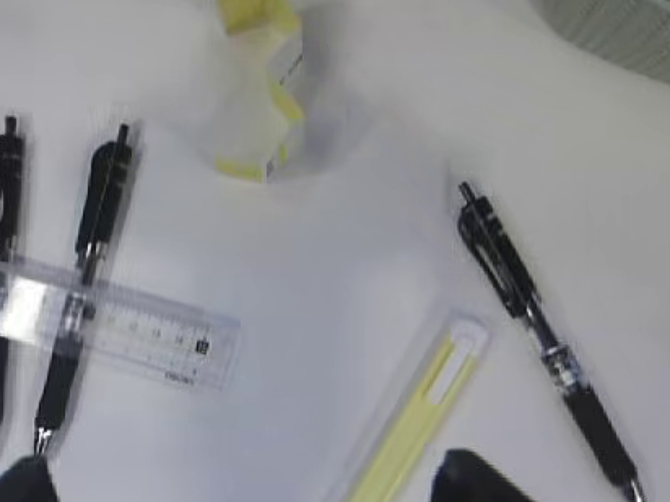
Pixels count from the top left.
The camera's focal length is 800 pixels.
* **fingertip plane to the yellow knife @ column 395, row 457 (mm):** 167
* **side offset the yellow knife @ column 395, row 457 (mm):** right: 67
